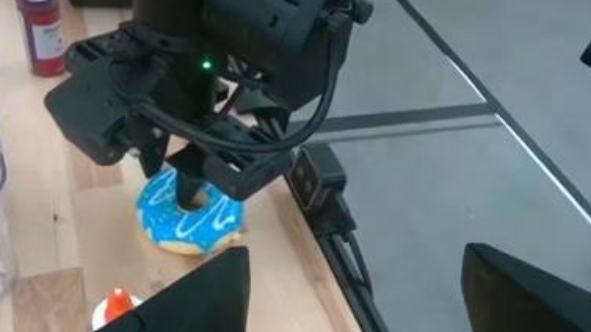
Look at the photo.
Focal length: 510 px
The donut at column 190, row 234: left or right of the hand?
Left!
Compute the distance along the gripper's forward axis from the finger tips to the donut at column 190, row 234. Roughly is fine.
About 25 cm, forward only.
